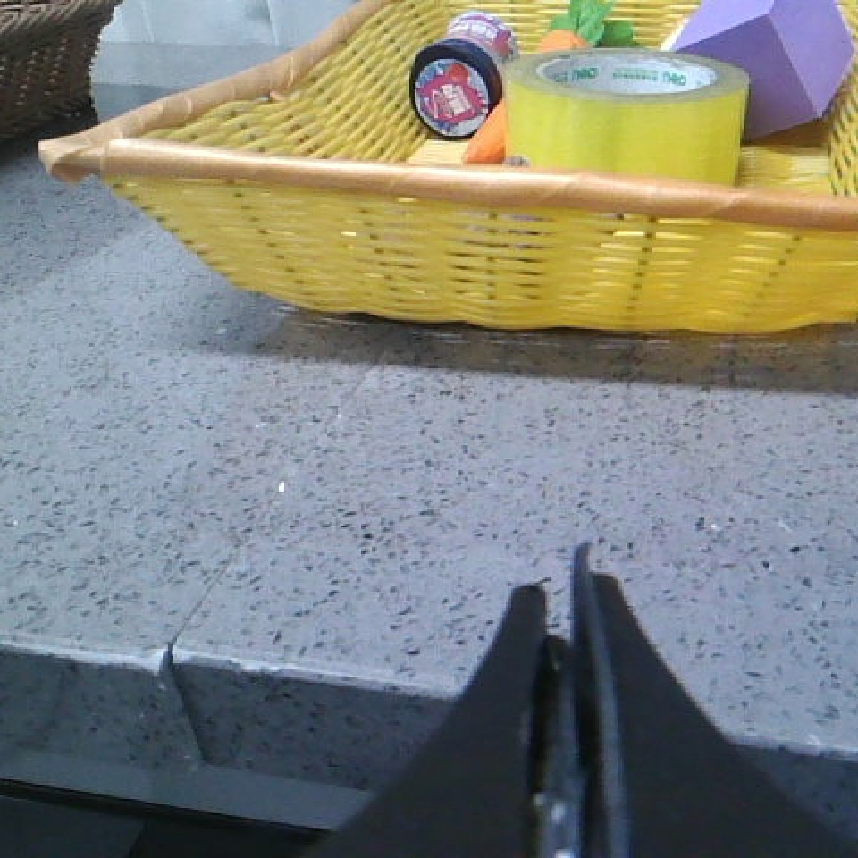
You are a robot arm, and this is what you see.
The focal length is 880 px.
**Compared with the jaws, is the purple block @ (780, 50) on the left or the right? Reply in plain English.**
The purple block @ (780, 50) lies to the gripper's right.

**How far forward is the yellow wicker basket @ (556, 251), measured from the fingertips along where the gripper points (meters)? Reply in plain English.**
Along the gripper's pointing direction, the yellow wicker basket @ (556, 251) lies ahead of the fingertips by 0.167 m.

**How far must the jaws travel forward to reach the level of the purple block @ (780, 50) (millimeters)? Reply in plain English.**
Projected onto the approach axis, the distance from the fingertips to the purple block @ (780, 50) comes to 344 mm.

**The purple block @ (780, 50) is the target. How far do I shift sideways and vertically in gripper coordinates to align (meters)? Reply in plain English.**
The in-plane displacement from the gripper axis to the purple block @ (780, 50) amounts to 0.101 m right and 0.082 m up.

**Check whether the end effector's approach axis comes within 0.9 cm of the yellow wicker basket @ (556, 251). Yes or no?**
no

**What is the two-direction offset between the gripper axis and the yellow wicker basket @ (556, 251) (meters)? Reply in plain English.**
Aligning the claw with the yellow wicker basket @ (556, 251) in the gripper's frame takes 0.002 m left and 0.022 m up.

